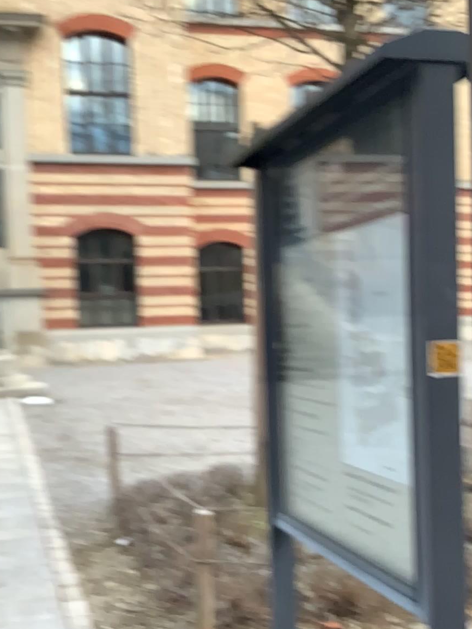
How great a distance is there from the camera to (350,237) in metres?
2.18

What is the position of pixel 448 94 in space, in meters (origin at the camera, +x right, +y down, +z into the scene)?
(0.40, -0.42, 1.72)

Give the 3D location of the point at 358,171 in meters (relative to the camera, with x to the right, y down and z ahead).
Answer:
(0.30, -0.34, 2.15)

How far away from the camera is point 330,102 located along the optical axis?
2222 mm

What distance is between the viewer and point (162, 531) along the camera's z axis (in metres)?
4.82

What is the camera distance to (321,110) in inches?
89.1

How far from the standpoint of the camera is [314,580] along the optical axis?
14.5 feet

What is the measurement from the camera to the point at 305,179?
245 centimetres

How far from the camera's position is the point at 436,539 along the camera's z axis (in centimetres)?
176

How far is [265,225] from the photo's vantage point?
2.69 m

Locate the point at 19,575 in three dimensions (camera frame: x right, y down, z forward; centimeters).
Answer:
(-116, 140, 458)

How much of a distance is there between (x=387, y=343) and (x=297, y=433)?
0.65 meters

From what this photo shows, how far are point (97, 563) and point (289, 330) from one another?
2772mm

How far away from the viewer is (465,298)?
1515 millimetres
